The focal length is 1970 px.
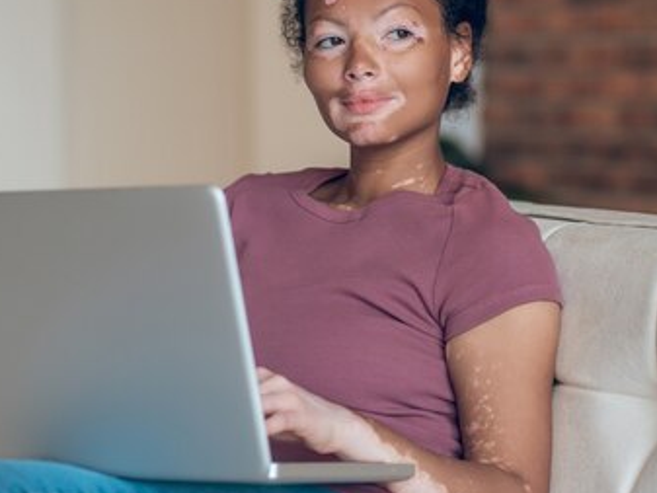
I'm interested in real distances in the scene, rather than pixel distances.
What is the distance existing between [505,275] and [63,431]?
458mm

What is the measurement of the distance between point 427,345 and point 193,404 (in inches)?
15.2

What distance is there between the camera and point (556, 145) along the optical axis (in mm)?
6238

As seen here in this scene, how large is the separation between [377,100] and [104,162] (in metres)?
5.25

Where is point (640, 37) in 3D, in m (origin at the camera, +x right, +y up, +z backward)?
(0.92, 0.62, -5.84)

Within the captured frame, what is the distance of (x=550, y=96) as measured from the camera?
6.24 meters

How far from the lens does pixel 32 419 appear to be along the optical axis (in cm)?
175

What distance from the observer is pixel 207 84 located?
645cm

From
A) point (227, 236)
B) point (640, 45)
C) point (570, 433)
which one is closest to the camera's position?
point (227, 236)

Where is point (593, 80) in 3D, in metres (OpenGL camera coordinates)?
(0.81, 0.51, -6.05)

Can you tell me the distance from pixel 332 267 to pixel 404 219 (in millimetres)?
89

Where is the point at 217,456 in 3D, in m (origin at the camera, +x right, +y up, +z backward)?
(-0.09, -0.17, -1.63)

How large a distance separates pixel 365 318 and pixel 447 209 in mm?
145

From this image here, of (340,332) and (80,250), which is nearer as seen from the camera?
(80,250)

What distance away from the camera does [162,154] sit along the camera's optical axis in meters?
6.77

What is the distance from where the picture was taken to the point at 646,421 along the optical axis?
1827 millimetres

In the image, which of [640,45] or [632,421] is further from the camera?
[640,45]

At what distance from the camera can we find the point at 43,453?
177 cm

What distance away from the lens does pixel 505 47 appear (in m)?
6.40

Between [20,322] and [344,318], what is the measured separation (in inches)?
15.2

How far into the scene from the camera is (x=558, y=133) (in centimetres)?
623

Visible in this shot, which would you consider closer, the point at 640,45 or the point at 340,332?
the point at 340,332

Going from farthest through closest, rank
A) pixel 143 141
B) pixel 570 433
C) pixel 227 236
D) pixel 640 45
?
pixel 143 141 > pixel 640 45 > pixel 570 433 > pixel 227 236
